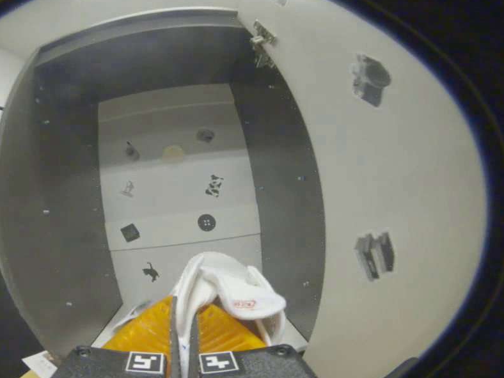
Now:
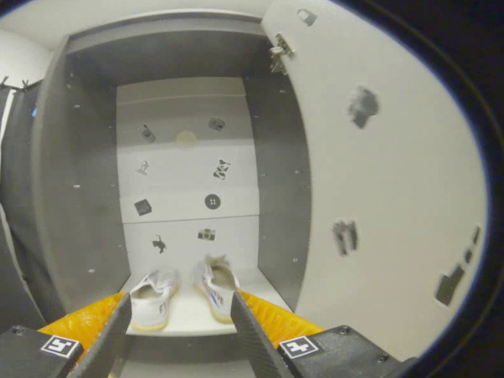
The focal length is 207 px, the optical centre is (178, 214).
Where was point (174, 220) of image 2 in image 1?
[166, 245]
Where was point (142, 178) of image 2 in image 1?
[127, 200]
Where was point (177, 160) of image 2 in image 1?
[164, 178]
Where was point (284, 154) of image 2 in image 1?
[283, 160]
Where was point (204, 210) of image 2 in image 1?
[198, 232]
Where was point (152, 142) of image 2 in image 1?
[137, 160]
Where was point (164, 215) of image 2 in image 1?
[153, 240]
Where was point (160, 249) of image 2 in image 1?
[152, 277]
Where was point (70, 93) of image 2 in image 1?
[39, 108]
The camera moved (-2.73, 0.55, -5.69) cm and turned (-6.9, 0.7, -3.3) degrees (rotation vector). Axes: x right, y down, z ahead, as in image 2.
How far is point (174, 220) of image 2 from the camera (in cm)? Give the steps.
Match in image 1: (166, 245)
Lens distortion: too large to triangulate
Estimated depth ≈ 51.3 cm
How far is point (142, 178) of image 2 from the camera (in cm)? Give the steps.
Match in image 1: (127, 200)
Lens distortion: too large to triangulate
Estimated depth ≈ 50.4 cm
